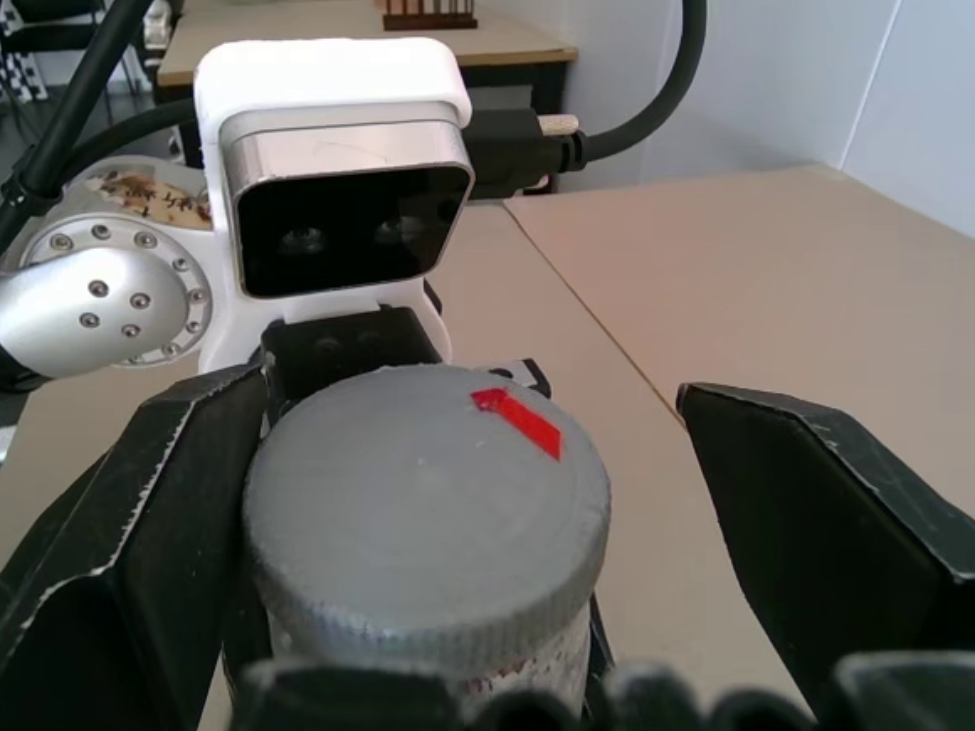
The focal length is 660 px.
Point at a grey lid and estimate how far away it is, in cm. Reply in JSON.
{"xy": [422, 501], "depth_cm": 8.2}
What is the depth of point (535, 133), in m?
0.140
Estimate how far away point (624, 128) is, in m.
0.150
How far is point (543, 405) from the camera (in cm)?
9.7
